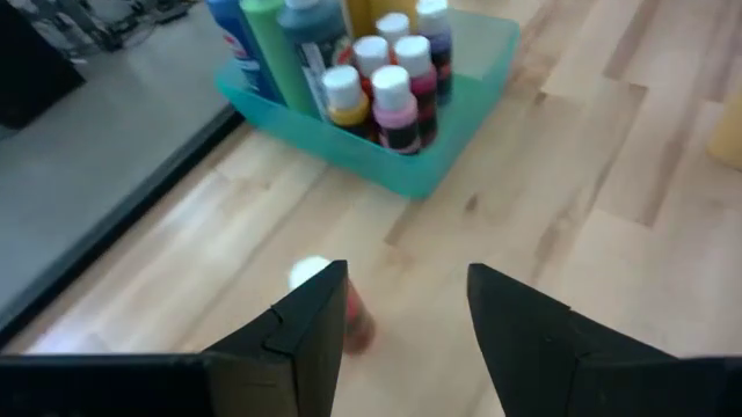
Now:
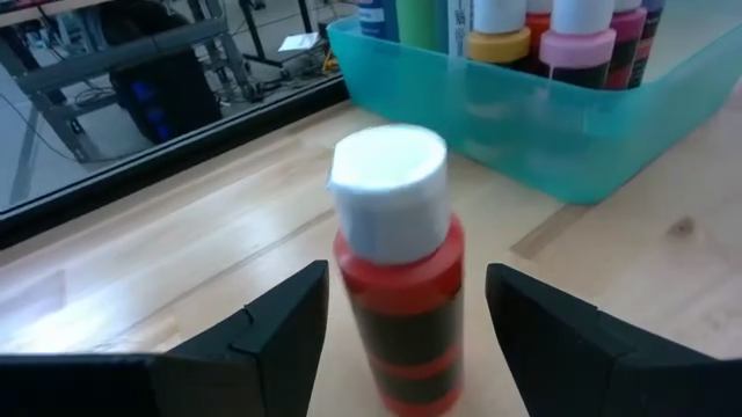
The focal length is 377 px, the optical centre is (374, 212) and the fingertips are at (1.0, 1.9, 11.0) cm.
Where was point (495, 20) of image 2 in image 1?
[341, 100]
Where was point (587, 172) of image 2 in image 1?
[415, 186]
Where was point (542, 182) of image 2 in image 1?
[394, 188]
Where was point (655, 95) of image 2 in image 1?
[442, 143]
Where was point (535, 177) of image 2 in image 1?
[390, 186]
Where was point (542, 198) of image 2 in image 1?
[397, 198]
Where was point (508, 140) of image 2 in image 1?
[369, 167]
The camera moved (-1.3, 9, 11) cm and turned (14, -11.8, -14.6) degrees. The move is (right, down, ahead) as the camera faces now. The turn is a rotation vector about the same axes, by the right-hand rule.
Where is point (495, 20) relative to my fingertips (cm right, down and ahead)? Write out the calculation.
Match in image 1: (341, 100)
Lens distortion: small
With the camera's turn undone = (341, 100) rotated by (-14, 11.8, 14.6) degrees = (435, 199)
Shift in y = 199 − 20 = 179 px
Pixels from centre = 199 − 212 = -13 px
Depth = (focal length × move down − pixels from centre × move ahead) ÷ shift = (377 × 9 − (-13) × 11) ÷ 179 = (3393 − (-143)) ÷ 179 = 3536 ÷ 179 = 19.8 cm
Right of the camera = (x − centre x) × depth ÷ focal length = (495 − 374) × 19.8 ÷ 377 = 6.4 cm
Down from the camera = (y − centre y) × depth ÷ focal length = (20 − 212) × 19.8 ÷ 377 = -10.1 cm
From the fingertips = (right, down, depth) − fingertips = (6.4, -10.1, 19.8) − (1.0, 1.9, 11.0) = (5.4, -12.0, 8.8) cm
Would closing now pinch that exact spot? no
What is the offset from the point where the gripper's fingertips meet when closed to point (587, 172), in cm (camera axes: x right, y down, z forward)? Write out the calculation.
Match in image 1: (415, 186)
Lens distortion: small
With the camera's turn undone = (415, 186) rotated by (-14, 11.8, 14.6) degrees = (491, 302)
Shift in y = 302 − 172 = 130 px
Pixels from centre = 302 − 212 = 90 px
Depth = (focal length × move down − pixels from centre × move ahead) ÷ shift = (377 × 9 − 90 × 11) ÷ 130 = (3393 − 990) ÷ 130 = 2403 ÷ 130 = 18.5 cm
Right of the camera ≈ 10.6 cm
Down from the camera ≈ -2.0 cm
From the fingertips = (right, down, depth) − fingertips = (10.6, -2.0, 18.5) − (1.0, 1.9, 11.0) = (9.6, -3.9, 7.5) cm
Would closing now pinch that exact spot? no
